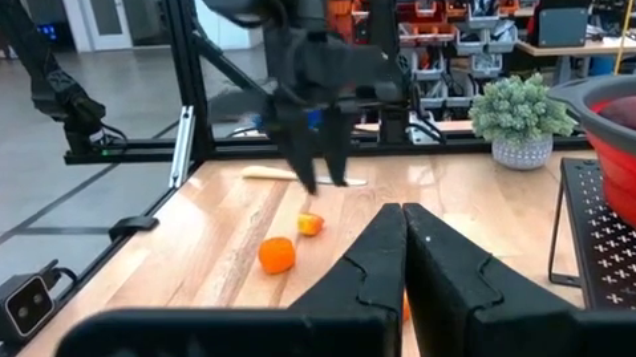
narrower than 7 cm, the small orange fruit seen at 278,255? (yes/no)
yes

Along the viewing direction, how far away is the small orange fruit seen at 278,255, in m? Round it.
0.48 m

